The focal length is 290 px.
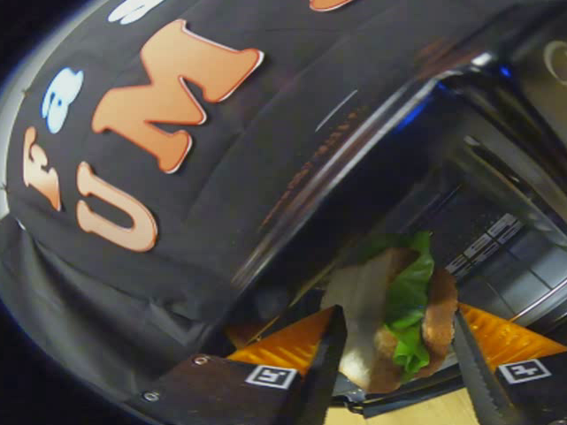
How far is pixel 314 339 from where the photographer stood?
0.107 meters

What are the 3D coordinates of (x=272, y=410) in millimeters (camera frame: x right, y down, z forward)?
(-10, 57, 59)

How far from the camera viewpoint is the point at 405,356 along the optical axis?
108 millimetres

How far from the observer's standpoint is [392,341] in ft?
0.368

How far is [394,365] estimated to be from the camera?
0.110 meters

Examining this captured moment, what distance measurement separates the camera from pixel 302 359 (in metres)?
0.093

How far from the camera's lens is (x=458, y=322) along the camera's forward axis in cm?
9.9

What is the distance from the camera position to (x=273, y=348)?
102 mm

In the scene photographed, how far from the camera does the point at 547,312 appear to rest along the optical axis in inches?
4.29

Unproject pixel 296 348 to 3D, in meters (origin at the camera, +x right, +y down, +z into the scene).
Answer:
(0.001, 0.059, 0.101)

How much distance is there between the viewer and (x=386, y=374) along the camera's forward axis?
4.39 inches

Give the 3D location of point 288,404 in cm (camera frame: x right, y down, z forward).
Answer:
(-0.5, 6.0, 6.5)
